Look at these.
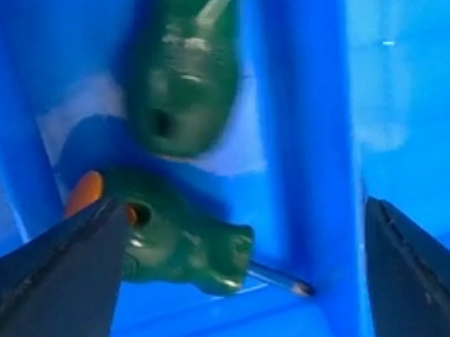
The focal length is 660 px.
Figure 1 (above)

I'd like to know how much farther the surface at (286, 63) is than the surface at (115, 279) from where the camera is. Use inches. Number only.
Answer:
2.9
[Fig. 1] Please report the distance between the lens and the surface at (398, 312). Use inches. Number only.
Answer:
3.5
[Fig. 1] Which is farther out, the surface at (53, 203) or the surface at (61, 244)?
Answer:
surface at (53, 203)
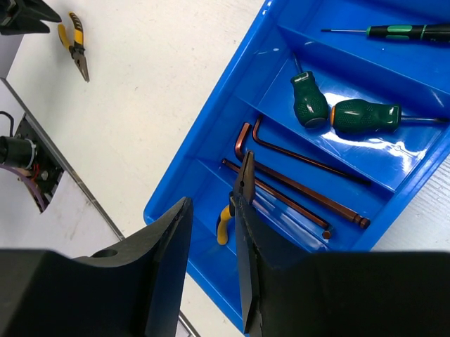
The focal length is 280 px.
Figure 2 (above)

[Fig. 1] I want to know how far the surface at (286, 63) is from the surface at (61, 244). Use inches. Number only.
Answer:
4.5
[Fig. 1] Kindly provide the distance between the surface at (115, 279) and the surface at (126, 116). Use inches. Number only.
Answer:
3.5
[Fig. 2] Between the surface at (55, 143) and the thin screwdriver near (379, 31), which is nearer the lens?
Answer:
thin screwdriver near (379, 31)
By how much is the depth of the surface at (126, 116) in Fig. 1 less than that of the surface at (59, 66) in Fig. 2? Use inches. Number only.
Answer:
14.8
